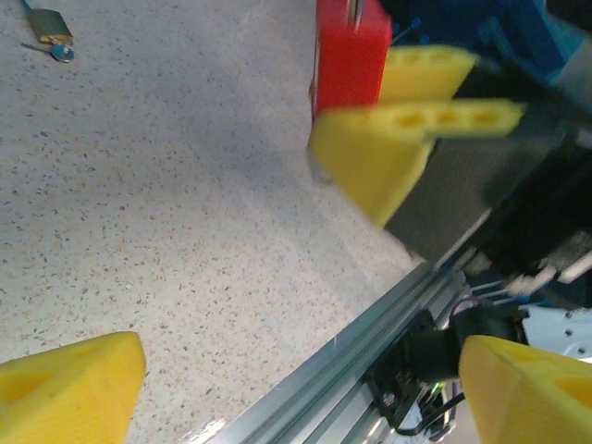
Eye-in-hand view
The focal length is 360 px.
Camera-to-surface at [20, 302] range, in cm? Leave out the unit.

21.6

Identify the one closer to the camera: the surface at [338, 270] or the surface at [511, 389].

surface at [511, 389]

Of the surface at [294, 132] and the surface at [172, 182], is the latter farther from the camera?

Nope.

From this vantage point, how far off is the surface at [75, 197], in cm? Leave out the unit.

26.0

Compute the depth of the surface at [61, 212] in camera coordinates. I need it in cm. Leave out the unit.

25.0

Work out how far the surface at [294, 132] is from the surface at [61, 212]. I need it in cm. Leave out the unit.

31.2

